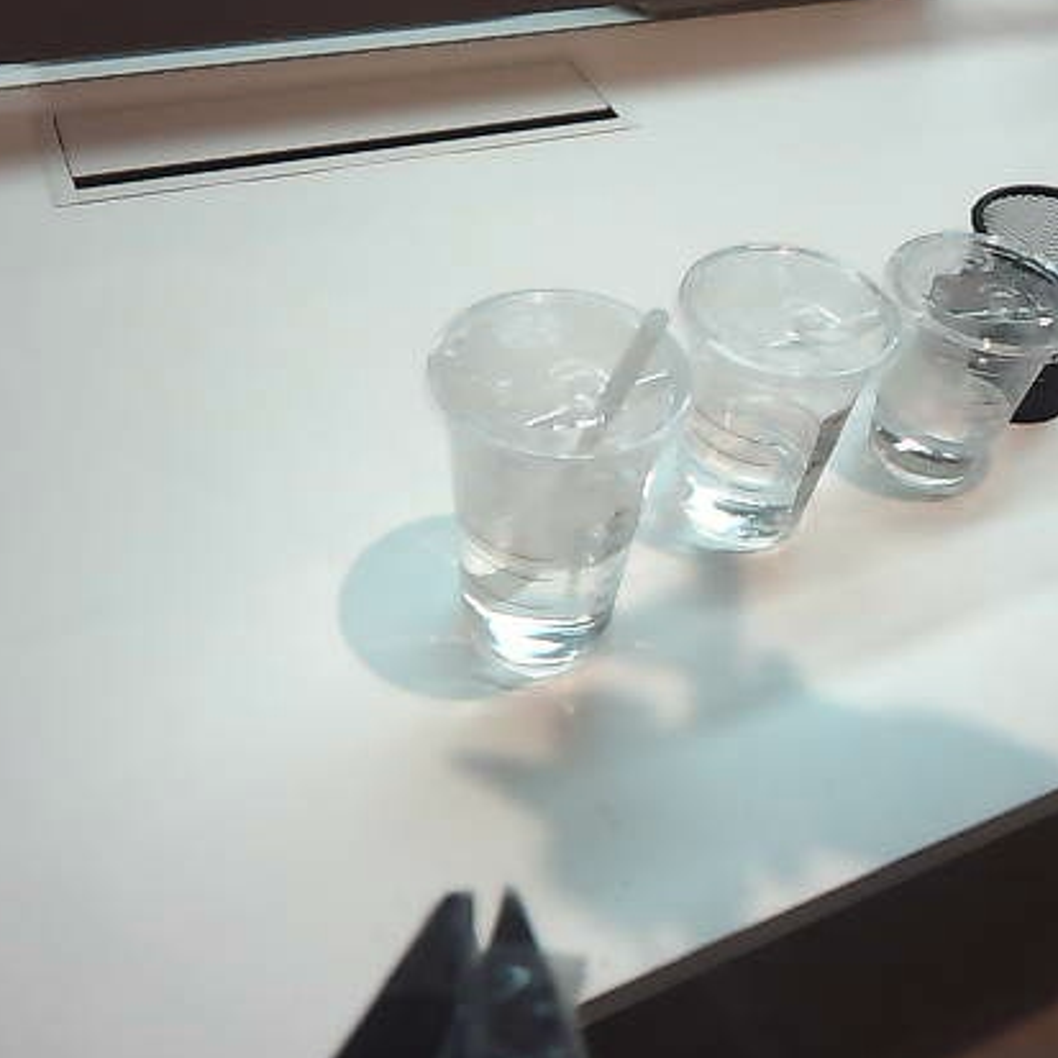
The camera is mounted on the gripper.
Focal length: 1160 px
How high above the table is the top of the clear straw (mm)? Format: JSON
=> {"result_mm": 148}
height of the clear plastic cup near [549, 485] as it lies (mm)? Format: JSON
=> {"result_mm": 152}
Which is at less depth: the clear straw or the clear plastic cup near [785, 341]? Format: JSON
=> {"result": "clear straw"}
